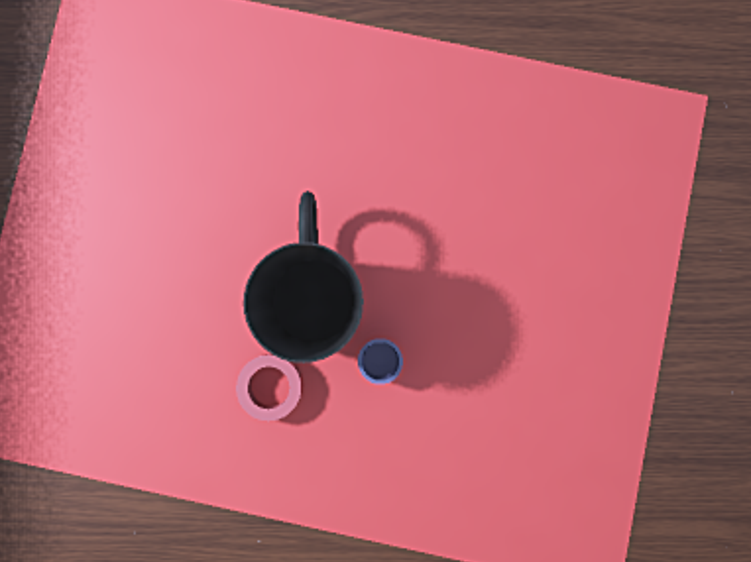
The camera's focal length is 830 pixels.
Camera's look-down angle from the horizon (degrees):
89°
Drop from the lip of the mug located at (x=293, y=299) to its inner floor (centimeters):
9 cm
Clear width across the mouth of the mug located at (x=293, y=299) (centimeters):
8 cm
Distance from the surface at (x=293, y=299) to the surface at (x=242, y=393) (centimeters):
8 cm
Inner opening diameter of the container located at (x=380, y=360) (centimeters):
3 cm
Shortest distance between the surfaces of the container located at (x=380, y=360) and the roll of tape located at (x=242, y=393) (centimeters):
5 cm
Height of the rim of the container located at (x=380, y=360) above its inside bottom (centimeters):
2 cm
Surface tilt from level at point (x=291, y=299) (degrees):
0°
